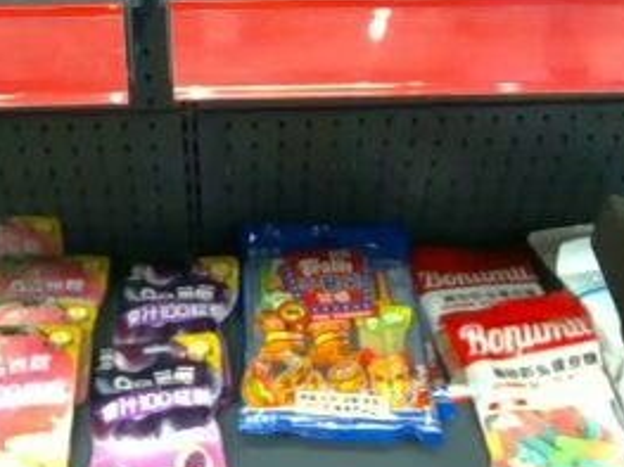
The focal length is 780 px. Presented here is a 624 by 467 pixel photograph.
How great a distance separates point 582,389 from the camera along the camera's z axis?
642mm

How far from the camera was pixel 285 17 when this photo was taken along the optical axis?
30.7 cm

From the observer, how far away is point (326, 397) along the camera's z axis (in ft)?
2.014

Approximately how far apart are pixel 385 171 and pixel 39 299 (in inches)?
13.62

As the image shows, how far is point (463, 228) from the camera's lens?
81.2 centimetres

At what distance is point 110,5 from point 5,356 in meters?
0.408

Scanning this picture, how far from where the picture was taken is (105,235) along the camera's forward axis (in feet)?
2.487

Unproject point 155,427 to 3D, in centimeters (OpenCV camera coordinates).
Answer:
(-12.4, 15.6, 59.9)

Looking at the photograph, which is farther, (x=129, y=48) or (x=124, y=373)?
(x=124, y=373)

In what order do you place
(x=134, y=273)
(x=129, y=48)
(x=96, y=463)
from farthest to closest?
(x=134, y=273) → (x=96, y=463) → (x=129, y=48)

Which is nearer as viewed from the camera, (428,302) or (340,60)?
(340,60)

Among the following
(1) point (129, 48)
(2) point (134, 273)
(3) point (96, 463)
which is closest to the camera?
(1) point (129, 48)

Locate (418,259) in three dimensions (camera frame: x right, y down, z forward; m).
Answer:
(0.105, 0.028, 0.779)

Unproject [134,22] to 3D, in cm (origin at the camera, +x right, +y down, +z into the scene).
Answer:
(-7.2, -8.5, 30.7)

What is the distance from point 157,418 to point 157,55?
1.217 feet

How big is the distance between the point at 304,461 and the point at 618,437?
0.819ft

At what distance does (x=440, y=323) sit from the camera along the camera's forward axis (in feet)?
2.253

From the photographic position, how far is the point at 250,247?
730 millimetres

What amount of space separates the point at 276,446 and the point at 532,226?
0.377 meters

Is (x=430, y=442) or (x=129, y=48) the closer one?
(x=129, y=48)

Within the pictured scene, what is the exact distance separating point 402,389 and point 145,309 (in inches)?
9.46

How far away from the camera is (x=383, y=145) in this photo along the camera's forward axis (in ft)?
2.386

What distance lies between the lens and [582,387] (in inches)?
25.29
